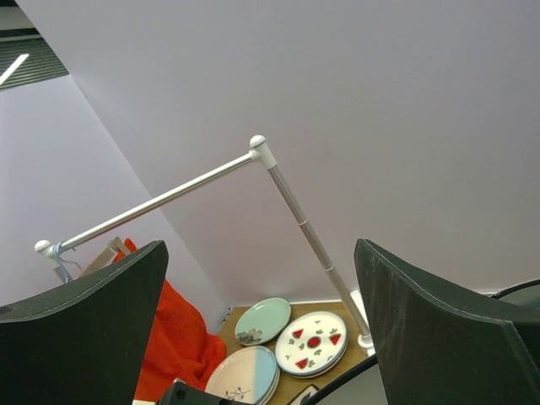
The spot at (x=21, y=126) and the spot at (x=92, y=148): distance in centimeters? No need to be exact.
roughly 18 centimetres
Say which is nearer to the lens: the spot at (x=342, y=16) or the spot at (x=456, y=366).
the spot at (x=456, y=366)
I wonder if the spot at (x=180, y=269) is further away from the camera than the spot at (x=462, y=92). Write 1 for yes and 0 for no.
1
